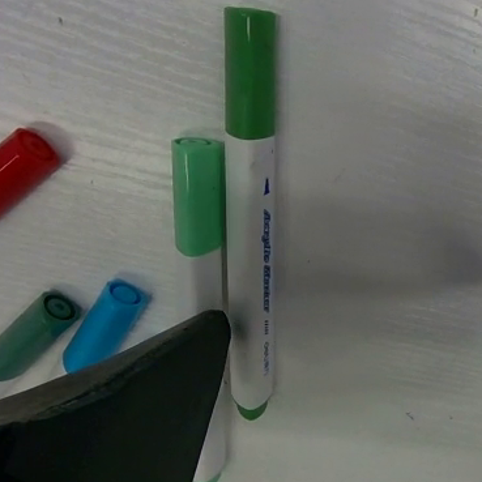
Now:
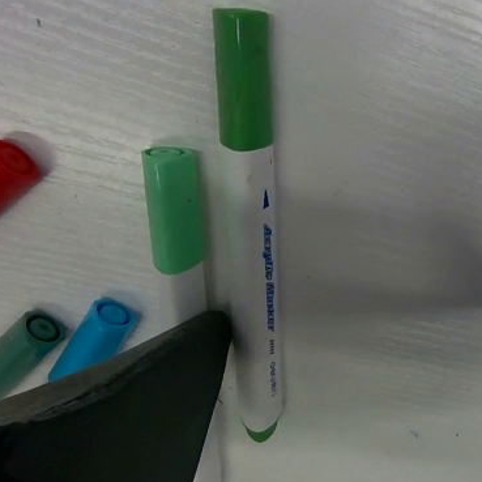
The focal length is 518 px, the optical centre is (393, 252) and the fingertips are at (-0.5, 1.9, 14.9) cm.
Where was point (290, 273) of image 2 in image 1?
[289, 257]
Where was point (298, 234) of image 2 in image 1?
[298, 220]
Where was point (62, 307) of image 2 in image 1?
[77, 288]
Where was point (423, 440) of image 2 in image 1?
[419, 423]
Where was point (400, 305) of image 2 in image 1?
[393, 289]
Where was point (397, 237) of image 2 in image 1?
[390, 223]
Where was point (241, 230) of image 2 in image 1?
[242, 215]
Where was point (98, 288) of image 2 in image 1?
[111, 270]
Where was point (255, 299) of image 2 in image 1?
[253, 281]
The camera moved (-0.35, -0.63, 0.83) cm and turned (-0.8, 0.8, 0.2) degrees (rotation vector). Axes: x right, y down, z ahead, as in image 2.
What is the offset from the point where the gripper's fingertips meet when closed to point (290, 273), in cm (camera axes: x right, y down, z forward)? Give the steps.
In image 1: (289, 257)
Lens distortion: small
Without the rotation = (289, 257) rotated by (0.8, -0.8, -0.2) degrees = (281, 250)
Disparity in y = 250 − 273 = -23 px
Pixels from centre = 250 − 252 = -2 px
Depth = (focal length × move down − pixels from centre × move ahead) / disparity = (518 × (-0.63) − (-2) × 0.83) / (-23) = (-326.34 − (-1.66)) / (-23) = -324.68 / (-23) = 14.1 cm
Right of the camera = (x − centre x) × depth / focal length = (290 − 393) × 14.1 / 518 = -2.8 cm
Down from the camera = (y − centre y) × depth / focal length = (273 − 252) × 14.1 / 518 = 0.6 cm
Offset = (right, down, depth) − fingertips = (-2.8, 0.6, 14.1) − (-0.5, 1.9, 14.9) = (-2.3, -1.3, -0.8) cm
If I closed now, would that point be between the fingertips? maybe
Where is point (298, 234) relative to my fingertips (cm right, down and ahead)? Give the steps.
In image 1: (298, 220)
Lens distortion: small
Without the rotation = (298, 220) rotated by (0.8, -0.8, -0.2) degrees = (290, 213)
Disparity in y = 213 − 234 = -21 px
Pixels from centre = 213 − 252 = -39 px
Depth = (focal length × move down − pixels from centre × move ahead) / disparity = (518 × (-0.63) − (-39) × 0.83) / (-21) = (-326.34 − (-32.37)) / (-21) = -293.97 / (-21) = 14.0 cm
Right of the camera = (x − centre x) × depth / focal length = (298 − 393) × 14.0 / 518 = -2.6 cm
Down from the camera = (y − centre y) × depth / focal length = (234 − 252) × 14.0 / 518 = -0.5 cm
Offset = (right, down, depth) − fingertips = (-2.6, -0.5, 14.0) − (-0.5, 1.9, 14.9) = (-2.1, -2.4, -0.9) cm
If I closed now, would that point be between the fingertips? no
